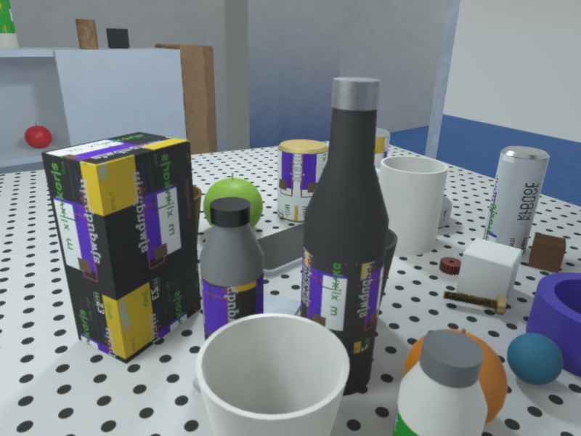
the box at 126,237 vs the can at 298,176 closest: The box.
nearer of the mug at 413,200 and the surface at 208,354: The surface at 208,354.
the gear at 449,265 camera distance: 510 millimetres.
